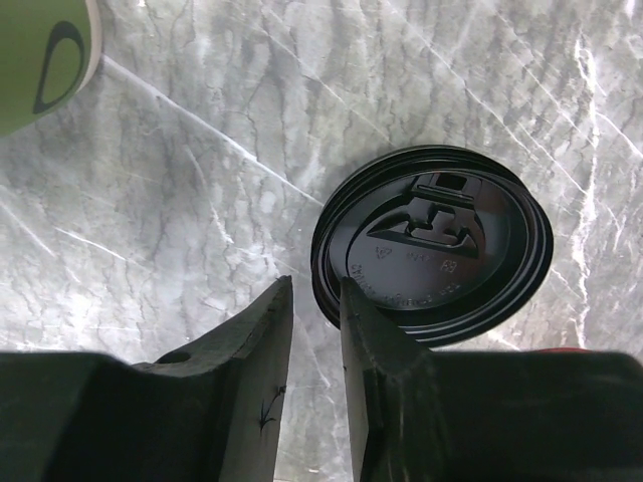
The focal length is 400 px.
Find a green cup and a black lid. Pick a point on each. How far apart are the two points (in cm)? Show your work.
Green cup: at (50, 37), depth ≈ 10.0 cm
Black lid: at (440, 235), depth ≈ 16.2 cm
Gap in the image plane ≈ 12.7 cm
Depth gap = 16.2 - 10.0 = 6.2 cm
Total distance = √(gap in the image plane² + depth gap²) = √(12.7² + 6.2²) = 14.1 cm
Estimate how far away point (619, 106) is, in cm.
15.9
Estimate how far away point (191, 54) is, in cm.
14.2
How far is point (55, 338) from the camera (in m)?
0.201
